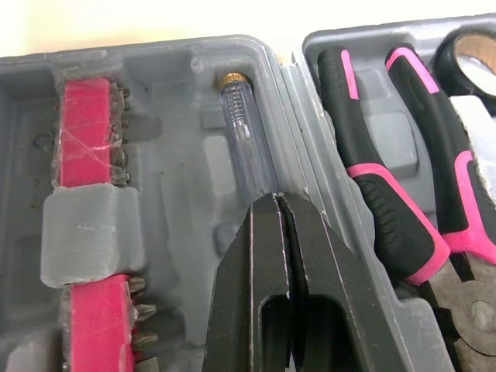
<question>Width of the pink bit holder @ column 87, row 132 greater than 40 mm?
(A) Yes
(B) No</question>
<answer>(B)</answer>
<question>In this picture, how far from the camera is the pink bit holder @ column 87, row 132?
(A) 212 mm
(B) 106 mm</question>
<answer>(B)</answer>
